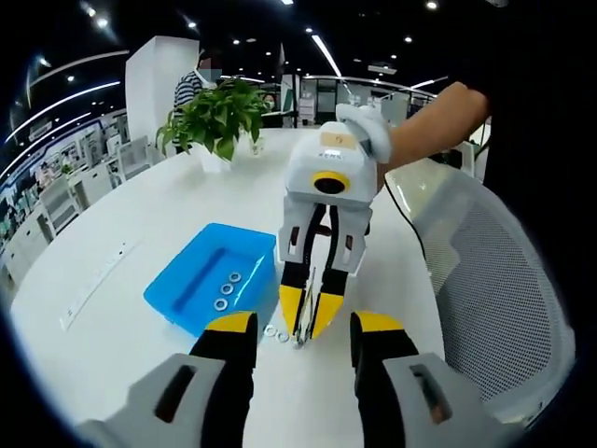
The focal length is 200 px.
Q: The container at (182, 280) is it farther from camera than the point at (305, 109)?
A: no
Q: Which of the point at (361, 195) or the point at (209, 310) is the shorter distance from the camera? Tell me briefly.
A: Closer: the point at (361, 195)
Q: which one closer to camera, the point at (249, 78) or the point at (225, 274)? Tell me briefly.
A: The point at (225, 274) is nearer.
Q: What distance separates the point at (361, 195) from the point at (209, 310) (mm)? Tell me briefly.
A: They're about 226 millimeters apart.
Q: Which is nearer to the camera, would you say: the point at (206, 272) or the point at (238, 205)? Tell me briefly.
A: Should be the point at (206, 272).
